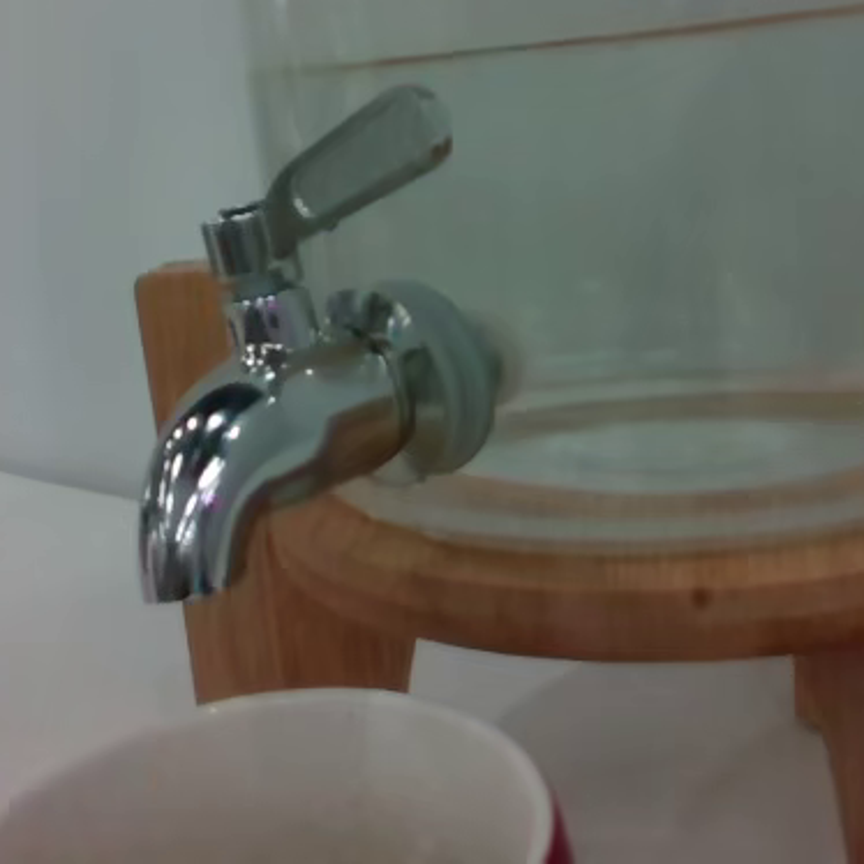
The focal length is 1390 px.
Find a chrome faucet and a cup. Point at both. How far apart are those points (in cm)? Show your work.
Chrome faucet: pixel (384, 389), depth ≈ 21.3 cm
Cup: pixel (296, 777), depth ≈ 19.8 cm
Gap in the image plane ≈ 5.5 cm
Depth gap = 21.3 − 19.8 = 1.5 cm
Straight-line distance = √(gap in the image plane² + depth gap²) = √(5.5² + 1.5²) = 5.7 cm
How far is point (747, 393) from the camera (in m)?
0.222
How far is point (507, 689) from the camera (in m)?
0.406
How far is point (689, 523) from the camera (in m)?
0.220
